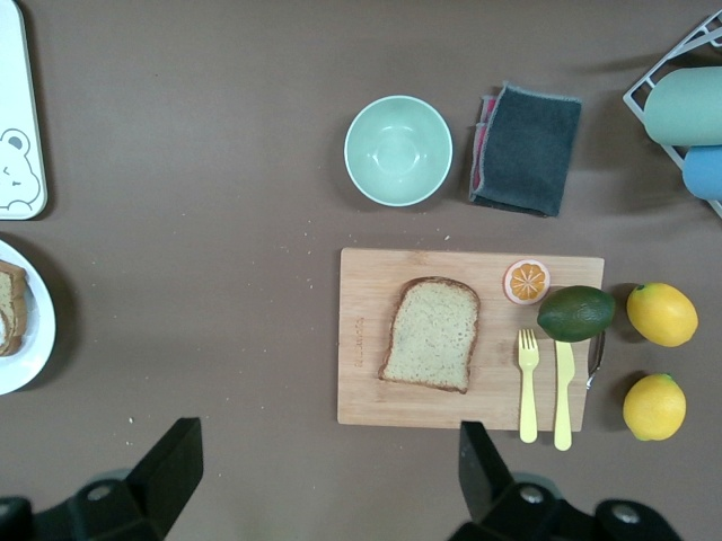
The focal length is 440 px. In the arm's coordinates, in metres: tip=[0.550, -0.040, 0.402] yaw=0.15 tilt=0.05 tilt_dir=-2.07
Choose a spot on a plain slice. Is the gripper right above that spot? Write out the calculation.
Plain slice: pixel (434, 327)
Going straight down, the gripper lands at: (361, 271)
Gap right in the image ≈ 0.091 m
Gap up in the image ≈ -0.068 m
Image right, in the arm's axes = (cos(yaw), sin(yaw)) = (cos(0.15), sin(0.15)) = (0.989, 0.149)
Image up, in the arm's axes = (-sin(yaw), cos(yaw)) = (-0.149, 0.989)
Move = gap right * image right + gap up * image up = 0.091 * (0.989, 0.149) + (-0.068) * (-0.149, 0.989) = (0.100, -0.054) m
Target = tip + move = (0.550, -0.040) + (0.100, -0.054) = (0.650, -0.094) m
Length of the move = sqrt(0.100^2 + (-0.054)^2) = 0.114 m
Lined up (within 0.02 m)? 0.114 >= 0.02, so no
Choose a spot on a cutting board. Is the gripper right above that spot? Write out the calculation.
Cutting board: pixel (375, 275)
Going straight down, the gripper lands at: (361, 271)
Gap right in the image ≈ 0.017 m
Gap up in the image ≈ -0.005 m
Image right, in the arm's axes = (cos(yaw), sin(yaw)) = (cos(0.15), sin(0.15)) = (0.989, 0.149)
Image up, in the arm's axes = (-sin(yaw), cos(yaw)) = (-0.149, 0.989)
Move = gap right * image right + gap up * image up = 0.017 * (0.989, 0.149) + (-0.005) * (-0.149, 0.989) = (0.018, -0.002) m
Target = tip + move = (0.550, -0.040) + (0.018, -0.002) = (0.568, -0.042) m
Length of the move = sqrt(0.018^2 + (-0.002)^2) = 0.018 m
Lined up (within 0.02 m)? 0.018 < 0.02, so yes
